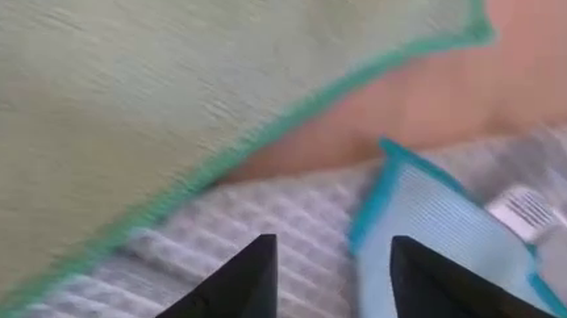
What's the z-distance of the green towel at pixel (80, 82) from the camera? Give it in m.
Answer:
Roughly 0.124 m.
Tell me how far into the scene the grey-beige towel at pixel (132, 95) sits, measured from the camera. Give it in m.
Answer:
Roughly 0.128 m.
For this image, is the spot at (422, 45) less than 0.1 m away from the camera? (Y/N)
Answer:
N.
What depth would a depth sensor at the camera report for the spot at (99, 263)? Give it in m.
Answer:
Roughly 0.123 m.
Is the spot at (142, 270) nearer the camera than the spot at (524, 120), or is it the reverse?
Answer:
The spot at (142, 270).
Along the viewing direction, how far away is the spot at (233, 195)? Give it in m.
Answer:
Roughly 0.133 m.
